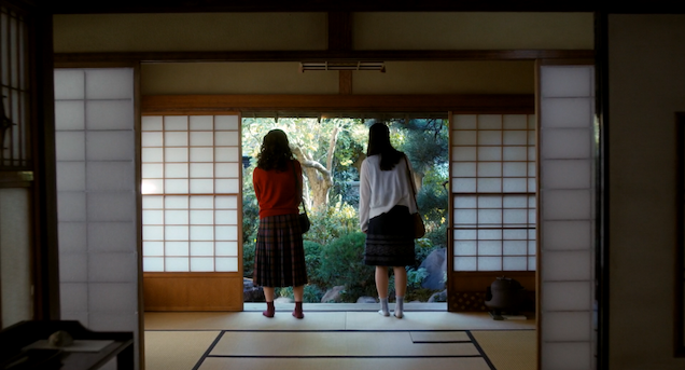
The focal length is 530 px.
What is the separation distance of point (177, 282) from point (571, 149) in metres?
3.44

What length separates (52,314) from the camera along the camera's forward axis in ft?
8.55

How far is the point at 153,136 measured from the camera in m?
4.79

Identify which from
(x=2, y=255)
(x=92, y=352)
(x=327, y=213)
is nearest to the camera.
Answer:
(x=92, y=352)

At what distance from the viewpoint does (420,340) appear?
12.2 feet

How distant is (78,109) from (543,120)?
263 cm

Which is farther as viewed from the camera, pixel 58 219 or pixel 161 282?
pixel 161 282

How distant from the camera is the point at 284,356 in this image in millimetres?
3378

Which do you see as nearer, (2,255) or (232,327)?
(2,255)

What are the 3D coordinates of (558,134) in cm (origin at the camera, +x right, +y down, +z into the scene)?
(121, -28, 294)

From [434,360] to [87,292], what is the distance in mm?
2112

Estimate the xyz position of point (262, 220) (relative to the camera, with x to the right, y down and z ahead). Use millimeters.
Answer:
(-662, 293, 4341)

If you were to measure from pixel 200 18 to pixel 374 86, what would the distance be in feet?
6.80

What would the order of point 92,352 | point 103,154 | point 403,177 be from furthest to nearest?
point 403,177, point 103,154, point 92,352

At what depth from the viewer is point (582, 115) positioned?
9.64 feet

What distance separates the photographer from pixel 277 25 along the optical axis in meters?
2.95

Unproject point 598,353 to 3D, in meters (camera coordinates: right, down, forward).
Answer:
(1.30, 0.86, 2.67)

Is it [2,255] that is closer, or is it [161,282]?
[2,255]

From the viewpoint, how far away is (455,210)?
4.77 metres

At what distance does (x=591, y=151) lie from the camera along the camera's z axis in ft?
9.63

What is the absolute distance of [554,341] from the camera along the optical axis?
118 inches

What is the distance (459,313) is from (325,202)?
405 centimetres

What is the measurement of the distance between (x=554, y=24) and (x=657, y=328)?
5.54 feet
